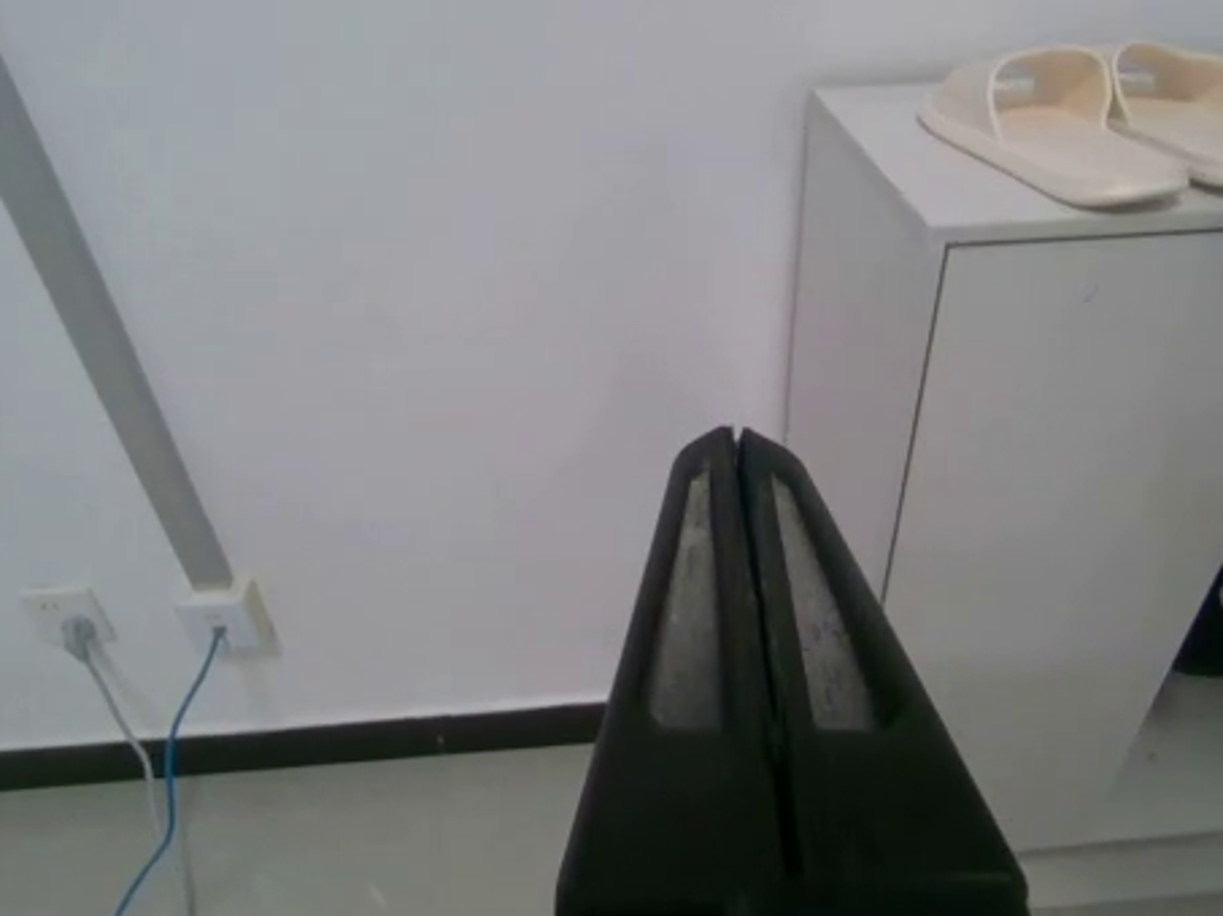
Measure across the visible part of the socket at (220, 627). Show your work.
Physical size ≈ 9.2 cm
Edge pixels: (190, 639), (265, 611)
Size in pixels = √((265 − 190)² + (639 − 611)²) = 80 px
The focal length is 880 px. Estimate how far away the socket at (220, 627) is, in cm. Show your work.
Distance from the camera = focal length × physical size ÷ size in pixels = 880 × 9.2 ÷ 80 = 101.2 cm
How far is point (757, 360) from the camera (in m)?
0.880
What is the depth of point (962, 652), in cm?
72.4
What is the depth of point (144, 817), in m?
1.102
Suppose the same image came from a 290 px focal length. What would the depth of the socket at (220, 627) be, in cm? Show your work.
Distance from the camera = focal length × physical size ÷ size in pixels = 290 × 9.2 ÷ 80 = 33.4 cm
